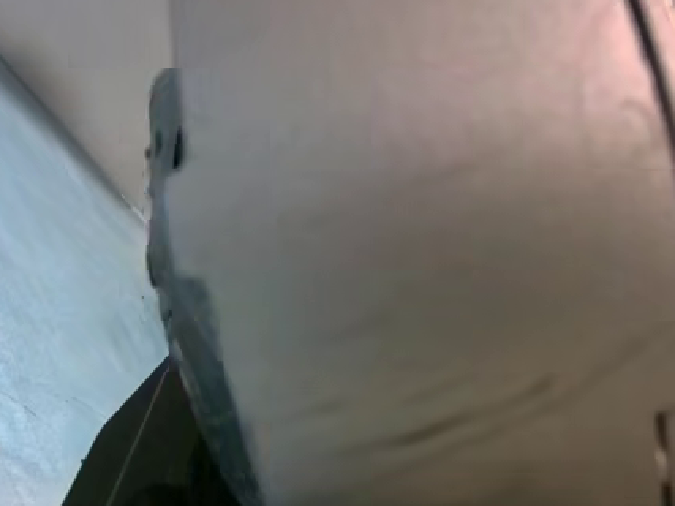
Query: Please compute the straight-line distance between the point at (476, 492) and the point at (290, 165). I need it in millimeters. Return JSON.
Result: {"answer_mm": 36}
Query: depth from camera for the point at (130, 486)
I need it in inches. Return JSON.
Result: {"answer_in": 2.6}
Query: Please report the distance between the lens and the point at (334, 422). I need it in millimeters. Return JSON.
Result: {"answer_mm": 59}
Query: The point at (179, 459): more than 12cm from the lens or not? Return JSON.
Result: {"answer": false}
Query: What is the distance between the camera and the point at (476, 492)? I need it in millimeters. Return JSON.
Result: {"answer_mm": 59}
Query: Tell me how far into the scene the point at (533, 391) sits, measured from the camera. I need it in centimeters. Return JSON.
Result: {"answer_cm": 5.8}
